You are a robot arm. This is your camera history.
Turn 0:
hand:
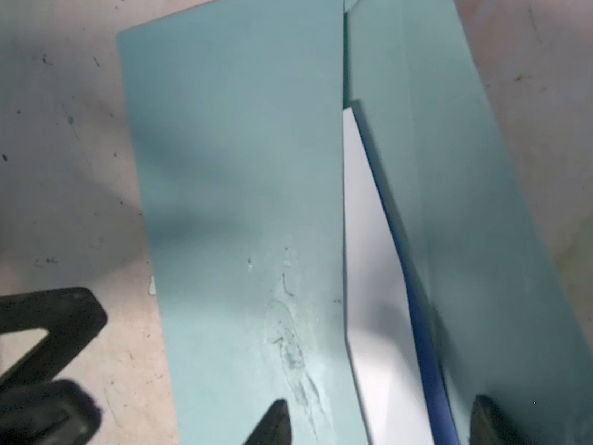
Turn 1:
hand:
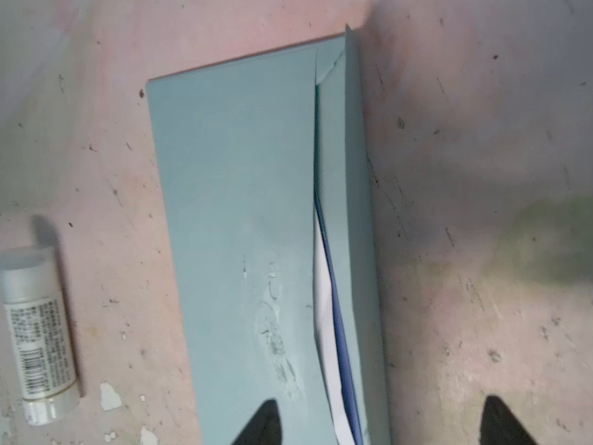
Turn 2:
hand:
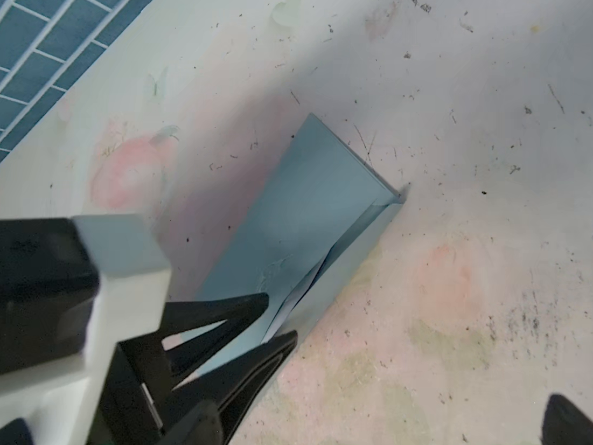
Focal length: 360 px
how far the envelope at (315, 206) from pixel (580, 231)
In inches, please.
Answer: 6.8
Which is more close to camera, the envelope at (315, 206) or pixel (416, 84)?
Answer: pixel (416, 84)
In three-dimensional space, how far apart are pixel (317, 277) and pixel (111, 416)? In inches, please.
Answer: 5.5
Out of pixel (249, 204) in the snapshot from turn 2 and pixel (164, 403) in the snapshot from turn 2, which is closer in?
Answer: pixel (164, 403) in the snapshot from turn 2
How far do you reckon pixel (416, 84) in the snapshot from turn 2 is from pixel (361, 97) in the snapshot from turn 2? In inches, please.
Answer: 1.7
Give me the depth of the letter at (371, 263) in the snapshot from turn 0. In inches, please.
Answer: 4.5
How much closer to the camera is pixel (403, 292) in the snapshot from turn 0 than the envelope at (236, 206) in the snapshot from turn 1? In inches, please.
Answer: 2.4
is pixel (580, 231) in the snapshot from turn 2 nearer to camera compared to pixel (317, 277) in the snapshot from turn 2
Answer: Yes
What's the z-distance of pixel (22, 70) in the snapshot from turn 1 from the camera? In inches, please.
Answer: 9.6
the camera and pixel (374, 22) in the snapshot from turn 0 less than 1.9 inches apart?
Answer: No
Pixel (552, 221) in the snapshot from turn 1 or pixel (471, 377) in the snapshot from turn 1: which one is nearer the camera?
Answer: pixel (552, 221) in the snapshot from turn 1
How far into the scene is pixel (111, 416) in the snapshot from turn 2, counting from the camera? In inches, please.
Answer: 6.5
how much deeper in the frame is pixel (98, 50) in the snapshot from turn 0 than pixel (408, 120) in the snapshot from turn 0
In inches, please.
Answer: 2.3
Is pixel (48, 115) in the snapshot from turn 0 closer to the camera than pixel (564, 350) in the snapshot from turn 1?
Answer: No
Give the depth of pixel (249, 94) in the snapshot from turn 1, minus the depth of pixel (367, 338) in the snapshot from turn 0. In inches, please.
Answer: 1.6
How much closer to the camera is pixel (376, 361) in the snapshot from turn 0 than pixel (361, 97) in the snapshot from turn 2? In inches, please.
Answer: 5.5
